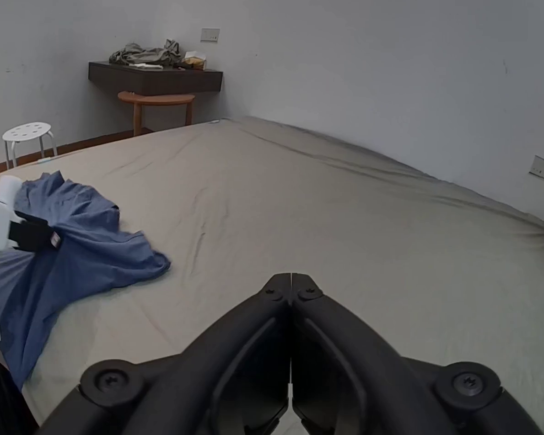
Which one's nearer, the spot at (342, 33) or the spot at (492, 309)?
the spot at (492, 309)
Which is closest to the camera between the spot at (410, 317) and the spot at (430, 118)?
the spot at (410, 317)
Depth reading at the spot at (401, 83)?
about 1033 millimetres
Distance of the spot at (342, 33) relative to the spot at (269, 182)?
about 931 millimetres
